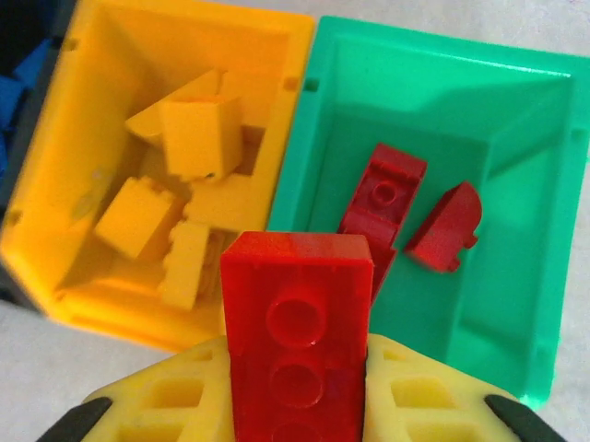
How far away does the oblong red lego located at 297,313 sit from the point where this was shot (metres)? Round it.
about 0.07 m
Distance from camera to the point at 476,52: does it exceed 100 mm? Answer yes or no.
yes
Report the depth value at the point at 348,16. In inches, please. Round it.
about 10 in
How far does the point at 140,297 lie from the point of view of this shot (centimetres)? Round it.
about 21 cm
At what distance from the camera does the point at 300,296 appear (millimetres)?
about 68 mm
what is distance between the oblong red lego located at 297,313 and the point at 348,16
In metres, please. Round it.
about 0.24 m
